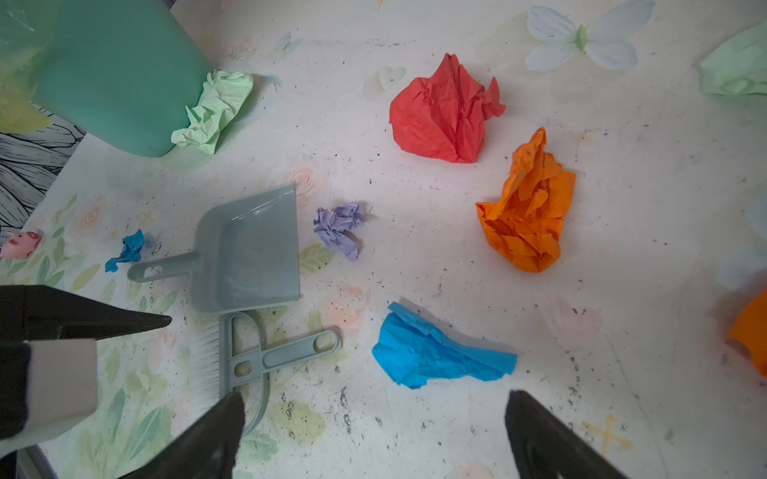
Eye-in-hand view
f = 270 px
If I tell the robot to shift its gripper rightward in the camera frame, will that help it reach the dustpan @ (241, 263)?
Options: no | yes
no
Would turning the camera right reduce the error in centring the dustpan?
Options: yes | no
no
